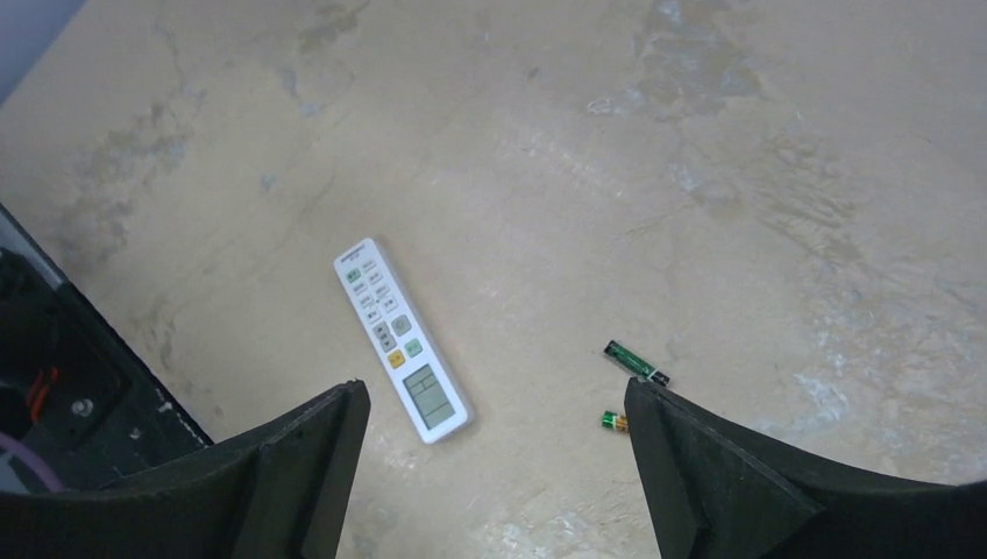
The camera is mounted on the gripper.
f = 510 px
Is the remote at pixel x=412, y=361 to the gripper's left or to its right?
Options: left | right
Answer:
left
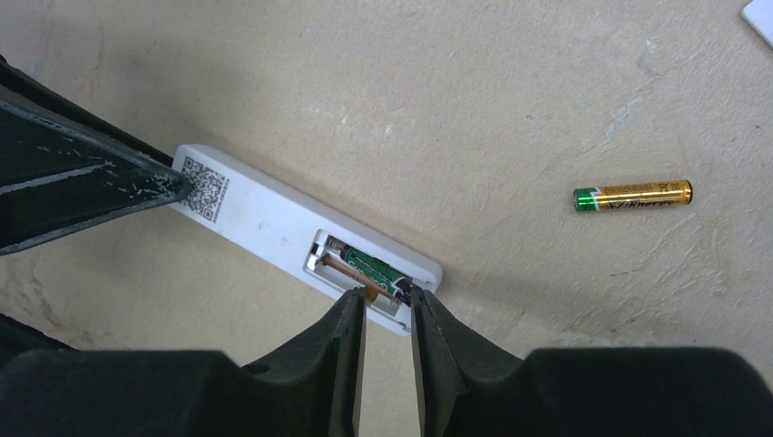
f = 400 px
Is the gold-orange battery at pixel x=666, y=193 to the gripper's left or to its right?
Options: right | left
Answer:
right
